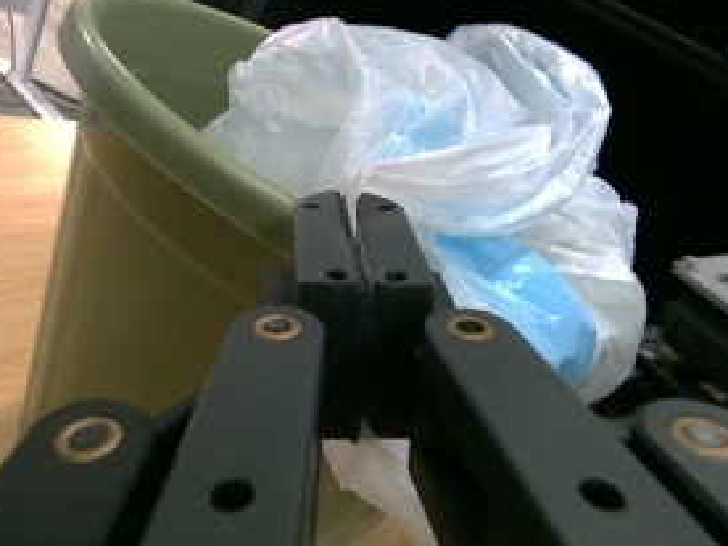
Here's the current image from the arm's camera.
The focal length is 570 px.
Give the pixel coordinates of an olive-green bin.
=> column 146, row 246
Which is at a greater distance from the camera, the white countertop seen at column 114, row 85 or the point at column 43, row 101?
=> not in frame
